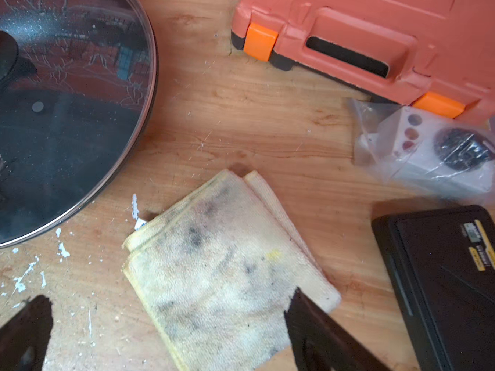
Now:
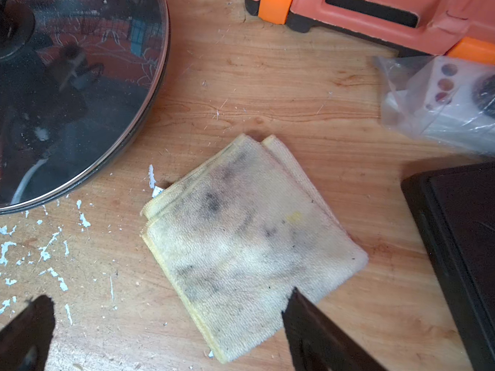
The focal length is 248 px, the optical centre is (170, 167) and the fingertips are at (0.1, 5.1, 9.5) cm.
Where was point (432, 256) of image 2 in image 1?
[398, 294]
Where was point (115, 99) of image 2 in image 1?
[100, 124]
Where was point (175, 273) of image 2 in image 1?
[155, 310]
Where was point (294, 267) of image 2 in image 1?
[272, 304]
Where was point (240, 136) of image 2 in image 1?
[223, 171]
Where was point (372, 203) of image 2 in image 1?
[345, 241]
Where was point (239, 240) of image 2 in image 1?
[220, 276]
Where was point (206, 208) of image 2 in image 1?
[189, 242]
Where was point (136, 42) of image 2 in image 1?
[123, 68]
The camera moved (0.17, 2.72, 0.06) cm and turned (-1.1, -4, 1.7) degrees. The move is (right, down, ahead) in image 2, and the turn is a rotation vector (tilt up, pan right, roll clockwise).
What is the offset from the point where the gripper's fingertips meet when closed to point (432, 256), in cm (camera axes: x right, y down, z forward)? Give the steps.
Same point in image 1: (398, 294)
Lens distortion: small, but non-square pixels can throw off triangulation
Depth by eye ≈ 21.3 cm
Right of the camera ≈ 22.6 cm
Down from the camera ≈ 7.2 cm
From the fingertips = (right, down, depth) − fingertips = (22.6, 7.2, 21.3) − (0.1, 5.1, 9.5) = (22.5, 2.1, 11.8) cm
Would closing now pinch that exact spot? no
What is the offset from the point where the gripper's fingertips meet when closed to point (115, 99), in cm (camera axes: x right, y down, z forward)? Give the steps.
Same point in image 1: (100, 124)
Lens distortion: small, but non-square pixels can throw off triangulation
Depth by eye ≈ 23.4 cm
Right of the camera ≈ -5.2 cm
Down from the camera ≈ -5.9 cm
From the fingertips = (right, down, depth) − fingertips = (-5.2, -5.9, 23.4) − (0.1, 5.1, 9.5) = (-5.3, -11.0, 13.9) cm
Would closing now pinch that exact spot? no
